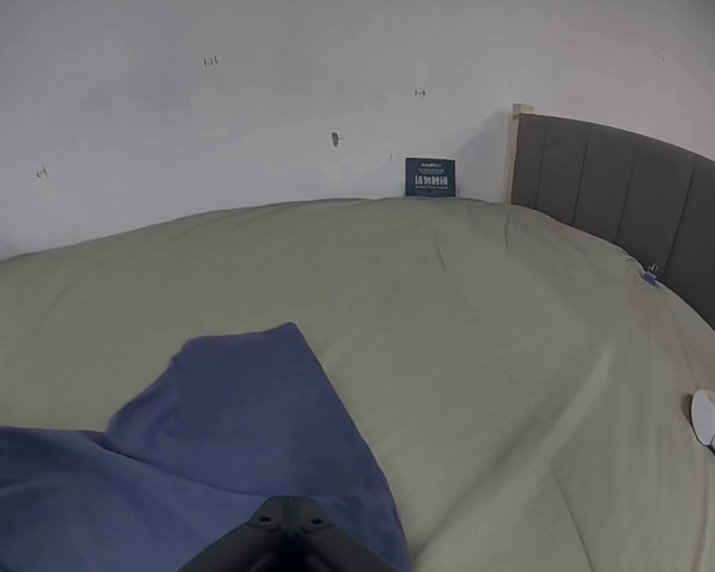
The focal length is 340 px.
Comparing how far the point at x=524, y=491 and the point at x=430, y=292 are from the camera, the nearer is the point at x=524, y=491.
Comparing how far the point at x=135, y=364 and the point at x=136, y=496 are from the camera, the nearer is the point at x=136, y=496.
Comparing how far the point at x=350, y=117 and the point at x=26, y=375 are from the camera, the nearer is the point at x=26, y=375.
A string stretched from the point at x=135, y=364 to the point at x=136, y=496 would measure 0.173m.
The camera is separated from the point at x=337, y=553 by 0.062m.
The vector from the point at x=26, y=375 to the point at x=350, y=117 has a length of 1.004m.
